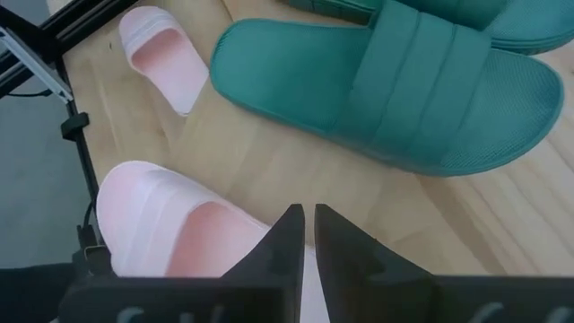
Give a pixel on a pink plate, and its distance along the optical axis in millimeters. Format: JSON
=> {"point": null, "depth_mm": null}
